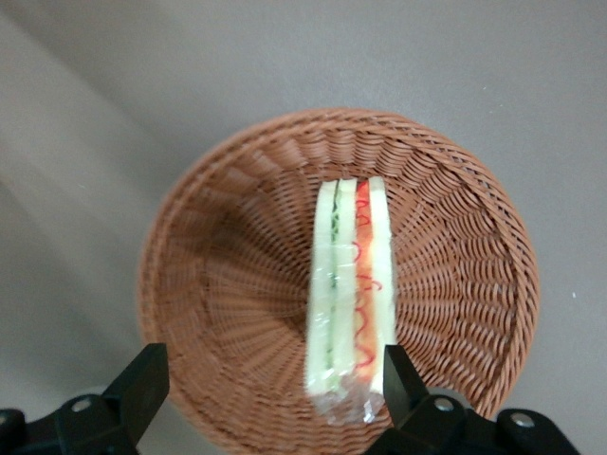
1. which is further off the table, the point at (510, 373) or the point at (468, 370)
the point at (510, 373)
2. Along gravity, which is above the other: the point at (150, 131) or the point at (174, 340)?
the point at (174, 340)
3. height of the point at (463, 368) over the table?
~32 mm
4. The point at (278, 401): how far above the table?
~16 mm
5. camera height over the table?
~306 mm
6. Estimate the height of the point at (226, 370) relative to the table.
~19 mm
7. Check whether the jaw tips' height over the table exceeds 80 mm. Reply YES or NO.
YES
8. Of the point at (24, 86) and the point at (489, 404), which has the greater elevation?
the point at (489, 404)
